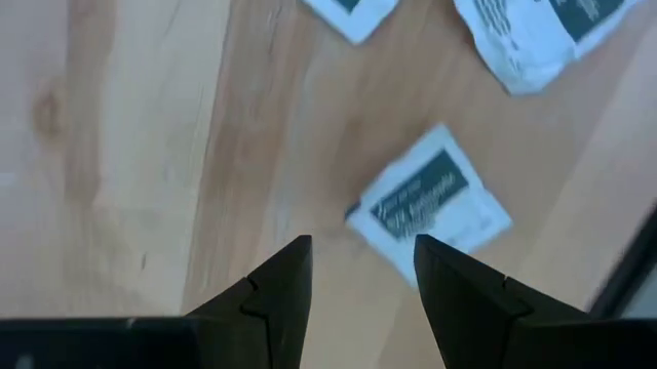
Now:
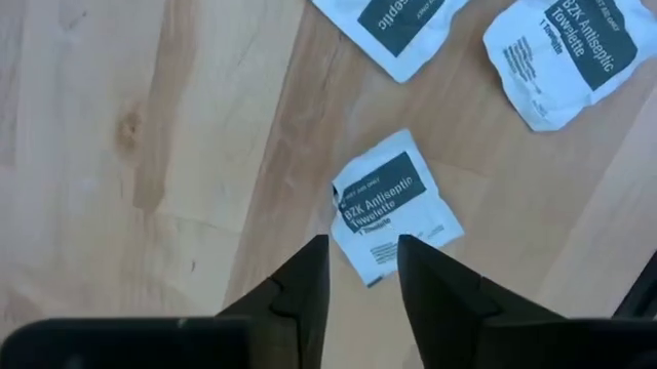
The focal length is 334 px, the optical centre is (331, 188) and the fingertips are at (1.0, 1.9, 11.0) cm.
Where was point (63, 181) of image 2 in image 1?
out of view
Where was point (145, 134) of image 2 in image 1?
[68, 118]
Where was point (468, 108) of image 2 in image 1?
[437, 69]
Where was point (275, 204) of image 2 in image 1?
[227, 188]
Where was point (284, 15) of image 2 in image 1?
out of view
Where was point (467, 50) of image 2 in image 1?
[433, 2]
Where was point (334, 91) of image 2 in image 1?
[282, 58]
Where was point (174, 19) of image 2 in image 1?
out of view
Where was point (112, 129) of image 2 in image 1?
[28, 115]
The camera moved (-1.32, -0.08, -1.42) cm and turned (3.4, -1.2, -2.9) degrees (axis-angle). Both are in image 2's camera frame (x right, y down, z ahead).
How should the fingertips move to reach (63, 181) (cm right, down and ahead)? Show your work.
Same point in image 1: out of view, so can't triangulate
Estimated depth: about 13.4 cm
Right of the camera = (x - centre x) * depth / focal length = (63 - 331) * 13.4 / 334 = -10.8 cm
Down from the camera = (y - centre y) * depth / focal length = (181 - 188) * 13.4 / 334 = -0.3 cm
From the fingertips = (right, down, depth) - fingertips = (-10.8, -0.3, 13.4) - (1.0, 1.9, 11.0) = (-11.8, -2.2, 2.4) cm
Between the fingers? no
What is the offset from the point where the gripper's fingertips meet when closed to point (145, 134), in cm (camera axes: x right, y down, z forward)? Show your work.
Same point in image 1: (68, 118)
Lens distortion: small
With the camera's turn undone = (68, 118) rotated by (-3.4, 1.2, 2.9) degrees = (85, 127)
Parallax in x = 85 - 145 = -60 px
Pixels from centre = 85 - 331 = -246 px
Depth = (focal length * move right - pixels from centre * move ahead) / parallax = (334 * (-1.32) - (-246) * (-1.42)) / (-60) = (-440.88 - 349.32) / (-60) = -790.2 / (-60) = 13.2 cm
Right of the camera = (x - centre x) * depth / focal length = (145 - 331) * 13.2 / 334 = -7.4 cm
Down from the camera = (y - centre y) * depth / focal length = (134 - 188) * 13.2 / 334 = -2.1 cm
From the fingertips = (right, down, depth) - fingertips = (-7.4, -2.1, 13.2) - (1.0, 1.9, 11.0) = (-8.4, -4.0, 2.2) cm
Between the fingers? no
